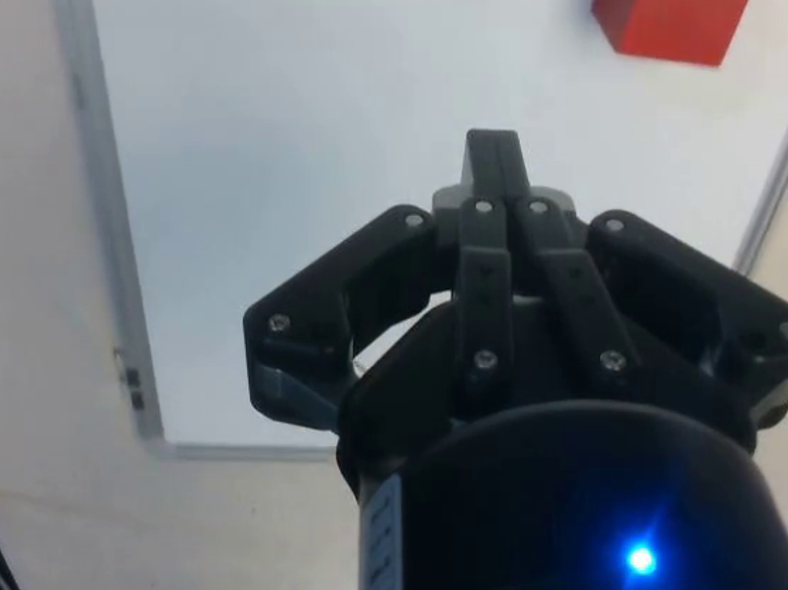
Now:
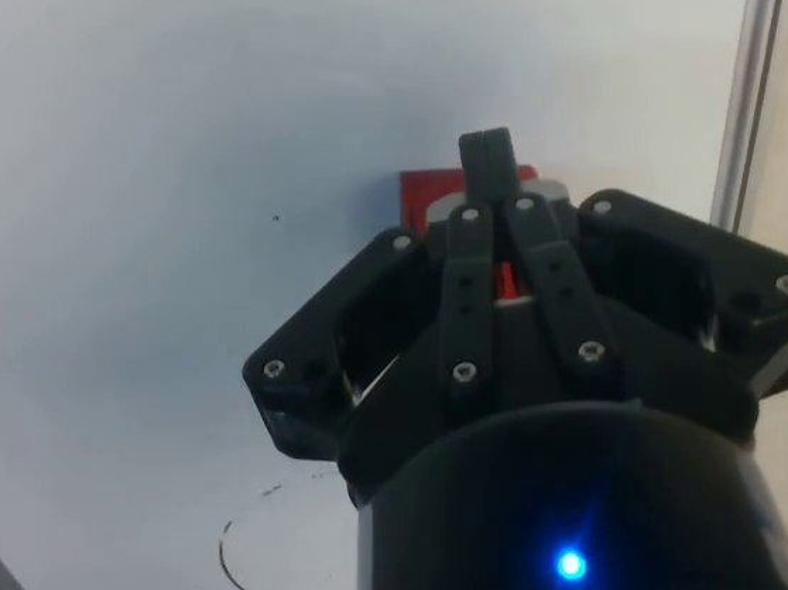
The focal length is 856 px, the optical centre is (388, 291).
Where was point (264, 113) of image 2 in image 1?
out of view
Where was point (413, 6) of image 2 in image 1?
out of view
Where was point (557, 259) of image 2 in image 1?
moved
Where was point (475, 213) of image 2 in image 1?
moved
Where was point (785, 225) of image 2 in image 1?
out of view
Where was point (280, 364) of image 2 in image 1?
moved
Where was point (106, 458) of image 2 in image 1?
[273, 166]
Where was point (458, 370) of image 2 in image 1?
moved
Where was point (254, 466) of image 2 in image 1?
[394, 200]
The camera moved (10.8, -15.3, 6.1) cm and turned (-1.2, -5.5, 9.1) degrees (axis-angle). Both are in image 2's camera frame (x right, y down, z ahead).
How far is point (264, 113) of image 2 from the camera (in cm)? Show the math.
In image 1: out of view, so can't triangulate
Depth ~ 29.7 cm
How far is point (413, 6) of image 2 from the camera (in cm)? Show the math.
In image 1: out of view, so can't triangulate
Depth ~ 27.3 cm
